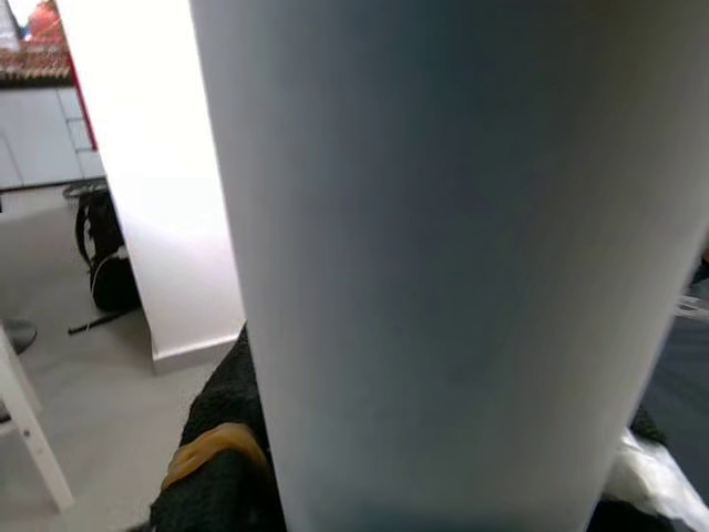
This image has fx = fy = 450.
Of the point at (698,77) and the point at (280,484), the lower depth value goes to the point at (698,77).
The leg seen at (443,255) sits 4.7 centimeters from the camera.
The point at (575,133) is at a depth of 4.3 centimeters.
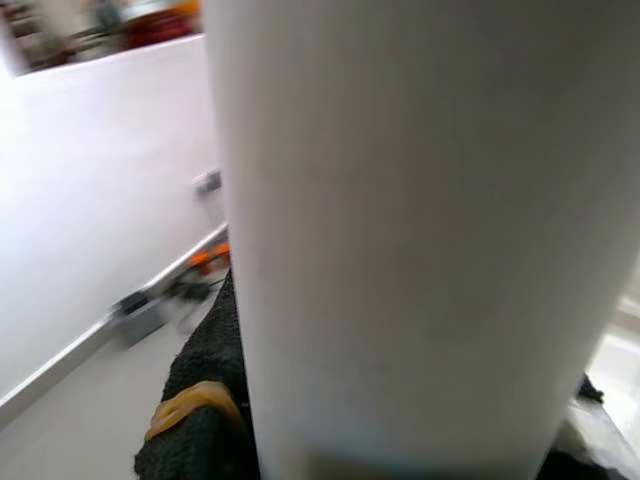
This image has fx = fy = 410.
The point at (346,69) sits 4.4 centimeters from the camera.
The leg seen at (420,230) is at a depth of 4.8 centimeters.
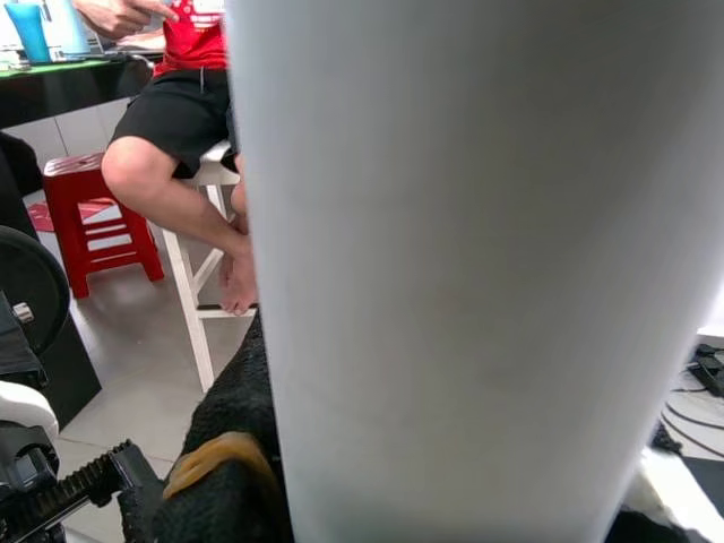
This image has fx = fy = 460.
The leg seen at (453,272) sits 4.9 centimeters from the camera.
The point at (187,266) is at a depth of 98.3 centimeters.
